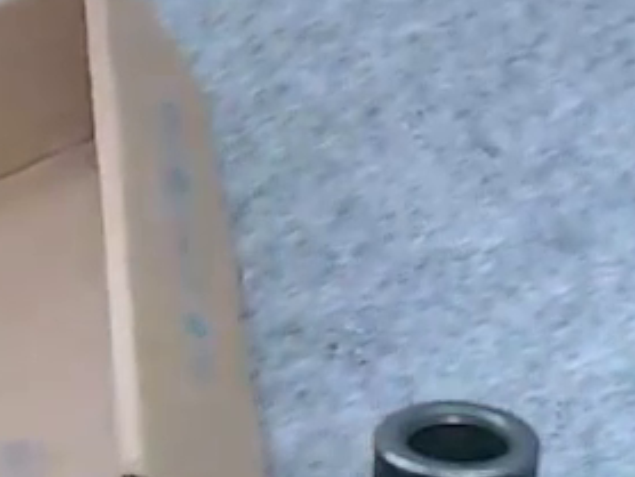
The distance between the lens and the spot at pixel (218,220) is 270 millimeters.
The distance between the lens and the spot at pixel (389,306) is 243 millimeters.
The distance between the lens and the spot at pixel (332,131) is 284 millimeters.
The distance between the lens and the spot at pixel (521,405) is 214 millimeters.
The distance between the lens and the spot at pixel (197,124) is 289 millimeters.
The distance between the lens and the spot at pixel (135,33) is 272 millimeters.
